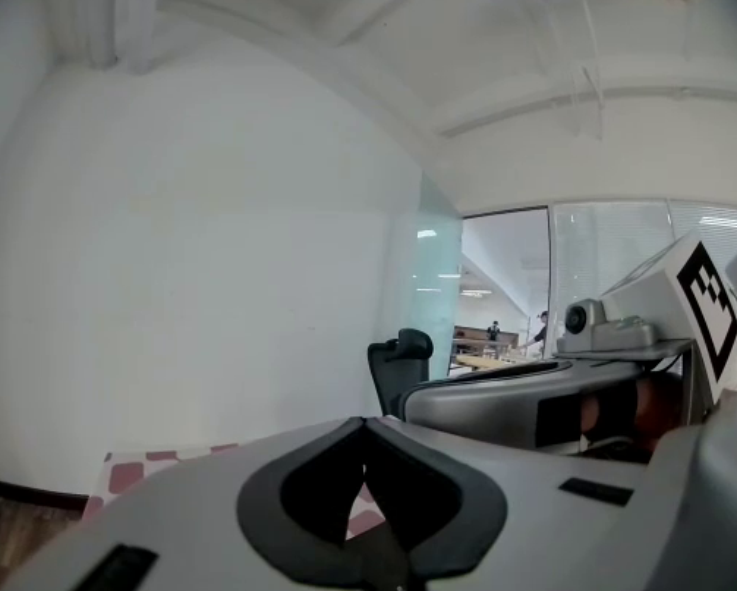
Now find how far the spot at 405,371 is from the spot at 201,442. Use inches. Answer: That's roughly 43.9 in.
From this vantage point, how far off is the spot at 306,235? Use inches. Answer: Depth: 45.9 in.
Determine whether the spot at 405,371 is positioned farther from the camera than the spot at 403,286. True or false? Answer: false
How far into the scene is the spot at 201,442, counting from the camera? Use inches. Answer: It's 29.9 in away.
Distance of the spot at 333,272 from the lens? Use inches. Answer: It's 50.7 in away.
the depth at the spot at 276,123? Use inches. Answer: Its depth is about 39.9 in.
What's the range from the camera to the spot at 326,338? Use inches. Answer: Roughly 49.3 in.
